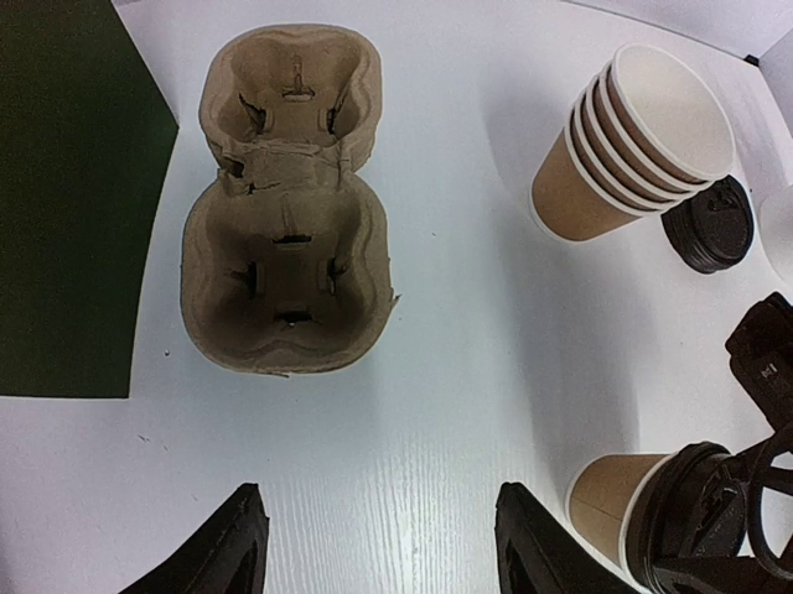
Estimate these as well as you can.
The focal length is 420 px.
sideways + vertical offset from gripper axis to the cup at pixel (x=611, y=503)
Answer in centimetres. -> right: 12.9 cm and down: 10.5 cm
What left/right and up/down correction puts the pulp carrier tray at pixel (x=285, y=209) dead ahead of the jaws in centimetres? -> left: 5.4 cm and up: 3.2 cm
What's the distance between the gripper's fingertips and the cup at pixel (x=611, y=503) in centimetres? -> ~17.8 cm
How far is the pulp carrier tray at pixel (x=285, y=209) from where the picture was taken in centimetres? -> ~22.4 cm
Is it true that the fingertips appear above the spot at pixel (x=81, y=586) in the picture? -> yes
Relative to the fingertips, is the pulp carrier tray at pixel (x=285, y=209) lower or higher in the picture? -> higher
